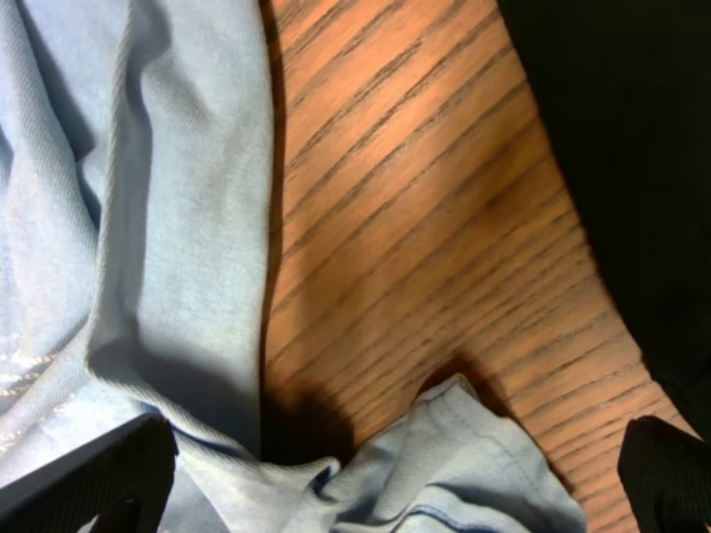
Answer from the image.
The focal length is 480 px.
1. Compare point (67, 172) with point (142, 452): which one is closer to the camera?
point (142, 452)
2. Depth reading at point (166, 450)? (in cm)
9.7 centimeters
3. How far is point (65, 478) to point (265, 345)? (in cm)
10.4 centimeters
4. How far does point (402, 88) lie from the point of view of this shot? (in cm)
13.8 centimeters
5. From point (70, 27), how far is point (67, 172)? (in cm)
4.4 centimeters
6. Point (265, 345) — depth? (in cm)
17.3 centimeters
